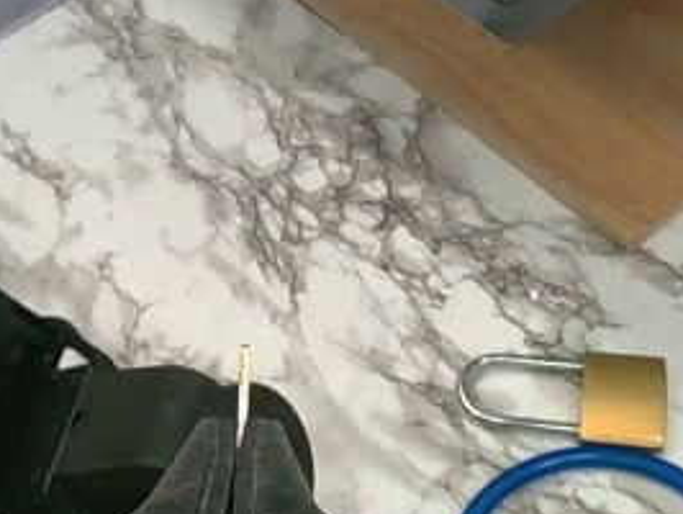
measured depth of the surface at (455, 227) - 664 millimeters
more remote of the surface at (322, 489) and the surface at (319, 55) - the surface at (319, 55)
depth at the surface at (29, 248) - 683 millimeters
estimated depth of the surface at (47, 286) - 662 millimeters
